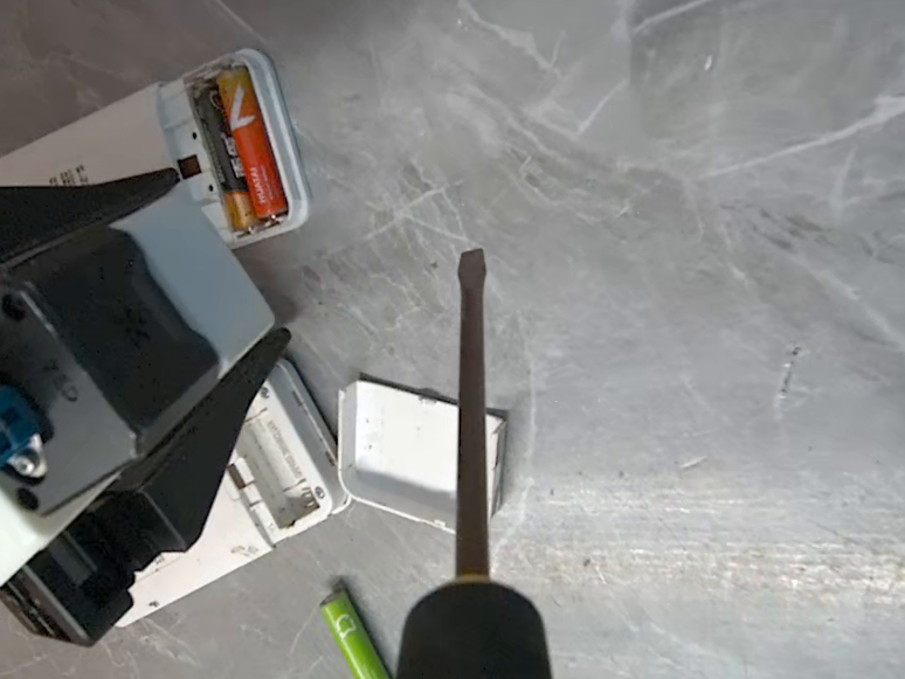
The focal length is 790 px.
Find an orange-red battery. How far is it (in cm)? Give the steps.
Position in the image: (244, 119)
Opposite edges: (229, 68), (274, 218)
Apparent size = √((274 - 229)² + (218 - 68)²) = 157 px
Real size ≈ 4.7 cm
Depth = focal length · real size / apparent size = 790 · 4.7 / 157 = 23.6 cm
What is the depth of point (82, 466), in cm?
13.8
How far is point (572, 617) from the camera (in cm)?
25.0
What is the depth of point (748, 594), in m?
0.224
